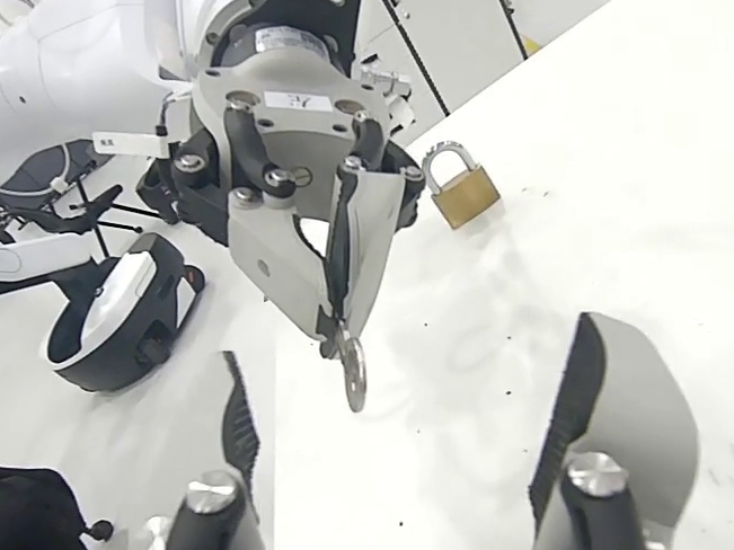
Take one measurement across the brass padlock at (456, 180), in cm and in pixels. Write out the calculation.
True size ≈ 4.1 cm
Edge pixels: (431, 197), (478, 166)
Size in pixels = √((478 - 431)² + (197 - 166)²) = 56 px
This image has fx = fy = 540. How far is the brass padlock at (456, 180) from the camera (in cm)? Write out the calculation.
Depth = focal length × true size / size in pixels = 540 × 4.1 / 56 = 39.5 cm
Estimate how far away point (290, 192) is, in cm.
17.1
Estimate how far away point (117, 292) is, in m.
2.348
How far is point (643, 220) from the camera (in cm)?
31.5
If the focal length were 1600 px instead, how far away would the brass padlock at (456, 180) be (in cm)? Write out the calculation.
Depth = focal length × true size / size in pixels = 1600 × 4.1 / 56 = 117.1 cm
